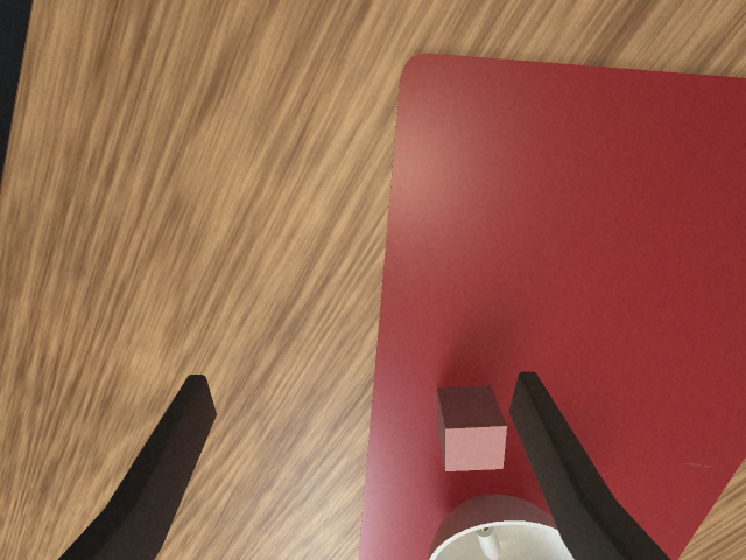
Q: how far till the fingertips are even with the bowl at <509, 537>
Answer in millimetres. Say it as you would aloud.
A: sixty-two millimetres
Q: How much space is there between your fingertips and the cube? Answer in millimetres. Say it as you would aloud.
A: one hundred four millimetres
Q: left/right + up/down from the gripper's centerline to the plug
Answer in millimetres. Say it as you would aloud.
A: right by seventy-two millimetres / down by one hundred eighty-one millimetres
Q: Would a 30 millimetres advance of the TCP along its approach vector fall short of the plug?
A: yes
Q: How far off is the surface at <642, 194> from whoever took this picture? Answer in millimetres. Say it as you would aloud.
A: one hundred fifty-eight millimetres
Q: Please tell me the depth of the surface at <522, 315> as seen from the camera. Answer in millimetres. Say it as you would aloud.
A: one hundred eighty-two millimetres
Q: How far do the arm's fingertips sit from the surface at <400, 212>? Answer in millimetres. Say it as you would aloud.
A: ninety-one millimetres
